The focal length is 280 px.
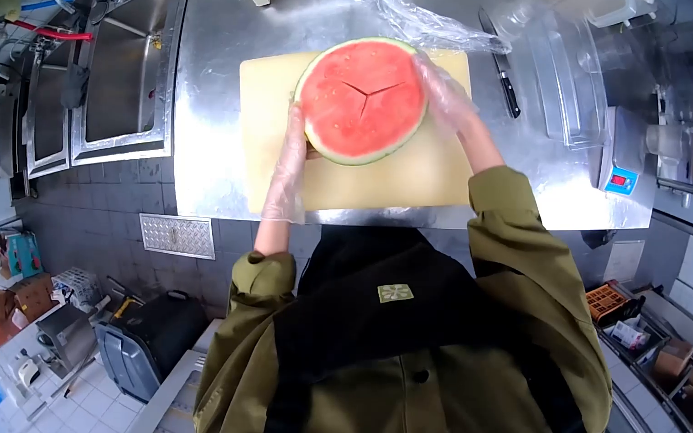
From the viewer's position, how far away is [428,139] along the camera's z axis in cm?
46.6

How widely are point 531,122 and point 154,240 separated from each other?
76.21 inches

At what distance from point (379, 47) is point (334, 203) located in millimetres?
305

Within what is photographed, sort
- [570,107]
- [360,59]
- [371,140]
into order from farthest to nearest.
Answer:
[570,107]
[371,140]
[360,59]

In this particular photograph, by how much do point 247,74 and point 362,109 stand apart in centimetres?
26.5

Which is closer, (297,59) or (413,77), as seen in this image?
(413,77)

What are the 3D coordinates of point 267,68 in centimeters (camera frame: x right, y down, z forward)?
(-15.1, -28.0, 46.7)

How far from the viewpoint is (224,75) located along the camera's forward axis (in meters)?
0.50

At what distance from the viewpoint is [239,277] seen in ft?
1.25

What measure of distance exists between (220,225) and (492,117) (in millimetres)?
1374

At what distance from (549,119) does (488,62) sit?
200mm

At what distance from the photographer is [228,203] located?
0.58 metres

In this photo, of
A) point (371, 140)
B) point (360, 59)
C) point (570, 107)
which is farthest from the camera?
point (570, 107)

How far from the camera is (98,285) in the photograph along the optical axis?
1.50 m

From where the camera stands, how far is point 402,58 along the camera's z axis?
36.0 cm

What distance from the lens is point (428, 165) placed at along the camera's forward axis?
0.49 metres

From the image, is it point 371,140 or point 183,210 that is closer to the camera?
point 371,140

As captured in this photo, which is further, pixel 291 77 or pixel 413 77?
pixel 291 77

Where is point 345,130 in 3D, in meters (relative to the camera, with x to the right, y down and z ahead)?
(-0.002, -0.126, 0.403)

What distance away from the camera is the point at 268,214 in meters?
0.39

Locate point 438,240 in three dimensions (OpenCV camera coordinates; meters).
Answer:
(0.488, 0.129, 1.434)

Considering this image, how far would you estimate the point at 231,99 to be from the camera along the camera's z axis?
51.5 cm

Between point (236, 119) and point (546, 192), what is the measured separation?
73.0cm
